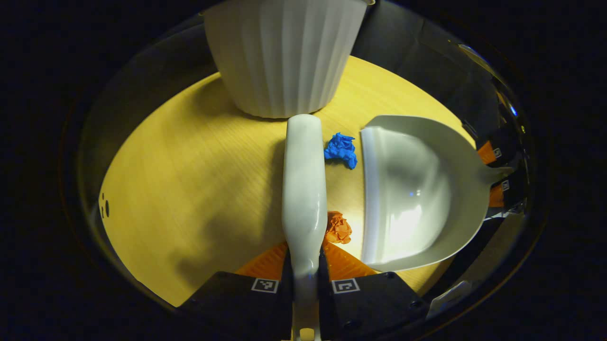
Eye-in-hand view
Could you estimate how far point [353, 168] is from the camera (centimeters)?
That's 17.6 cm.
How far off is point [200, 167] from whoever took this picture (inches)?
I'd say 6.8 in.
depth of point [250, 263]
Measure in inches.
Approximately 3.5 in.
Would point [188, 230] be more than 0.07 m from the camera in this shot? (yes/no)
Yes.
